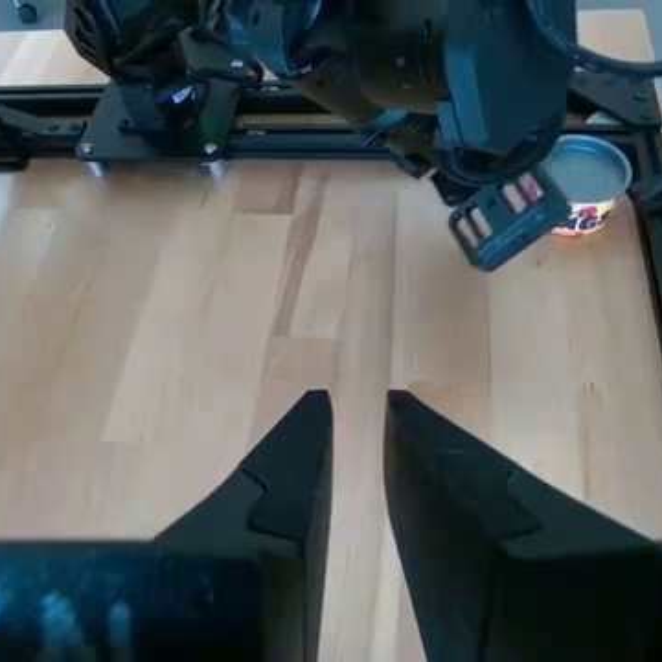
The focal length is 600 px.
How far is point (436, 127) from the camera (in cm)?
30.2
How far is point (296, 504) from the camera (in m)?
0.066
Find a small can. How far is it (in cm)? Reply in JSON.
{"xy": [585, 164], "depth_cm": 39.9}
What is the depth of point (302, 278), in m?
0.417
